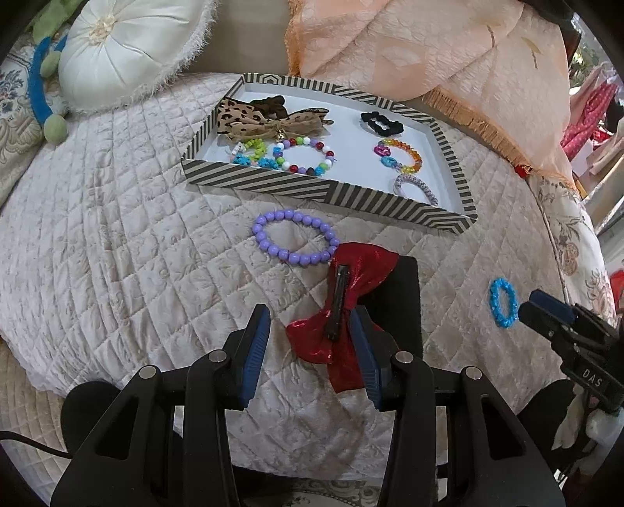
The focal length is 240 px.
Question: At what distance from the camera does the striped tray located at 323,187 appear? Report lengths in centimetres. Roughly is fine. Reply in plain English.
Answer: Close to 22 cm.

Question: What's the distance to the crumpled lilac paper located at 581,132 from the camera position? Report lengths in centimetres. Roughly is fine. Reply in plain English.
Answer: No crumpled lilac paper in view, so I can't say.

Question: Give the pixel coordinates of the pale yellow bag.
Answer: I'd need a view that shows the pale yellow bag, and this one doesn't.

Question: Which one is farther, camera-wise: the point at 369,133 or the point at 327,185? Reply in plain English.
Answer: Farther: the point at 369,133

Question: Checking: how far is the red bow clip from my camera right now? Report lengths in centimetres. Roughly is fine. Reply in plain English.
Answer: Maybe 16 cm.

